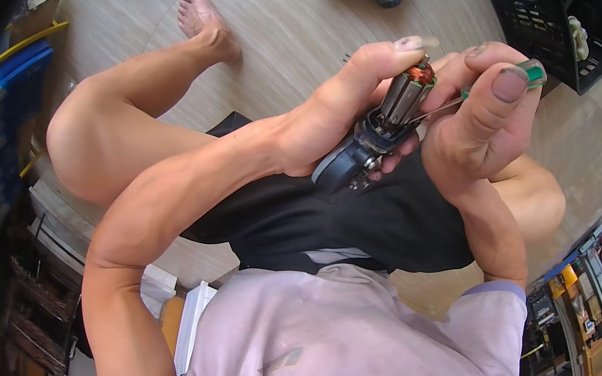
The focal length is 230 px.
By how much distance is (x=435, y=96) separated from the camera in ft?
0.372

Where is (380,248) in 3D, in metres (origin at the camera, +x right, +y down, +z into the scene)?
(0.129, 0.098, 0.357)

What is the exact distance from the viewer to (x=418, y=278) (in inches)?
48.99

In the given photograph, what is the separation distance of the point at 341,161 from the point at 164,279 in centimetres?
134.2

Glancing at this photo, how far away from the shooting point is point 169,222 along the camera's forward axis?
17.9cm

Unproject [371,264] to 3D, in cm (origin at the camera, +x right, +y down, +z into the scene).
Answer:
(13.3, 14.5, 41.1)

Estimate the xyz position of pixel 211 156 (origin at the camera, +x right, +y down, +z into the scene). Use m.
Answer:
(-0.068, -0.025, 0.166)

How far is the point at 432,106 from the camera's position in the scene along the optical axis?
11.8cm

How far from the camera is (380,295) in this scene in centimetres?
32.9

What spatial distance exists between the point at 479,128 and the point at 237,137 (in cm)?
15.4

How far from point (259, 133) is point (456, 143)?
126mm

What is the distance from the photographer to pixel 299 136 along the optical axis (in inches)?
5.65

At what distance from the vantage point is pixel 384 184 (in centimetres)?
35.8

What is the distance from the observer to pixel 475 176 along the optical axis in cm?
11.4

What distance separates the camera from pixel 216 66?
1.626ft
